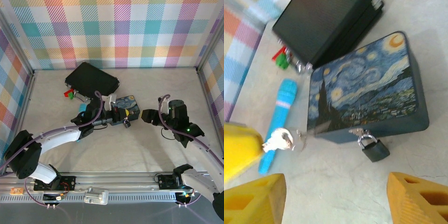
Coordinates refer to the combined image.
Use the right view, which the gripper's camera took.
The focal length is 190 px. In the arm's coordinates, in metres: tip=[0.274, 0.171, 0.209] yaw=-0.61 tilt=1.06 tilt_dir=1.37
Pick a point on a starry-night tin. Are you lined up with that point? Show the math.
Starry-night tin: pixel (365, 86)
Going straight down, the gripper lands at: (424, 196)
Error right in the picture: about -0.030 m
Error up in the picture: about 0.137 m
Picture right, in the arm's axes = (cos(yaw), sin(yaw)) = (cos(-0.61), sin(-0.61)) = (0.820, -0.573)
Picture up, in the arm's axes = (-sin(yaw), cos(yaw)) = (0.573, 0.820)
Move = error right * picture right + error up * picture up = -0.030 * (0.820, -0.573) + 0.137 * (0.573, 0.820) = (0.054, 0.130) m
New position = tip + move = (0.274, 0.171) + (0.054, 0.130) = (0.328, 0.301) m
Distance to move = sqrt(0.054^2 + 0.130^2) = 0.141 m
Lined up (within 0.02 m)? 0.141 >= 0.02, so no
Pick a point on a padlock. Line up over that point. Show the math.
Padlock: pixel (373, 148)
Going straight down, the gripper lands at: (424, 196)
Error right in the picture: about -0.050 m
Error up in the picture: about 0.065 m
Picture right, in the arm's axes = (cos(yaw), sin(yaw)) = (cos(-0.61), sin(-0.61)) = (0.820, -0.573)
Picture up, in the arm's axes = (-sin(yaw), cos(yaw)) = (0.573, 0.820)
Move = error right * picture right + error up * picture up = -0.050 * (0.820, -0.573) + 0.065 * (0.573, 0.820) = (-0.004, 0.082) m
New position = tip + move = (0.274, 0.171) + (-0.004, 0.082) = (0.270, 0.253) m
Distance to move = sqrt((-0.004)^2 + 0.082^2) = 0.082 m
Already lined up (within 0.02 m)? 0.082 >= 0.02, so no
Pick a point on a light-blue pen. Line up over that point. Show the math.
Light-blue pen: pixel (279, 120)
Going straight down, the gripper lands at: (424, 196)
Error right in the picture: about -0.282 m
Error up in the picture: about 0.176 m
Picture right, in the arm's axes = (cos(yaw), sin(yaw)) = (cos(-0.61), sin(-0.61)) = (0.820, -0.573)
Picture up, in the arm's axes = (-sin(yaw), cos(yaw)) = (0.573, 0.820)
Move = error right * picture right + error up * picture up = -0.282 * (0.820, -0.573) + 0.176 * (0.573, 0.820) = (-0.130, 0.306) m
New position = tip + move = (0.274, 0.171) + (-0.130, 0.306) = (0.144, 0.477) m
Distance to move = sqrt((-0.130)^2 + 0.306^2) = 0.332 m
Already lined up (within 0.02 m)? 0.332 >= 0.02, so no
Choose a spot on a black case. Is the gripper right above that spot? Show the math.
Black case: pixel (326, 26)
Going straight down, the gripper lands at: (424, 196)
Error right in the picture: about -0.105 m
Error up in the picture: about 0.324 m
Picture right, in the arm's axes = (cos(yaw), sin(yaw)) = (cos(-0.61), sin(-0.61)) = (0.820, -0.573)
Picture up, in the arm's axes = (-sin(yaw), cos(yaw)) = (0.573, 0.820)
Move = error right * picture right + error up * picture up = -0.105 * (0.820, -0.573) + 0.324 * (0.573, 0.820) = (0.100, 0.326) m
New position = tip + move = (0.274, 0.171) + (0.100, 0.326) = (0.374, 0.497) m
Distance to move = sqrt(0.100^2 + 0.326^2) = 0.341 m
Lined up (within 0.02 m)? 0.341 >= 0.02, so no
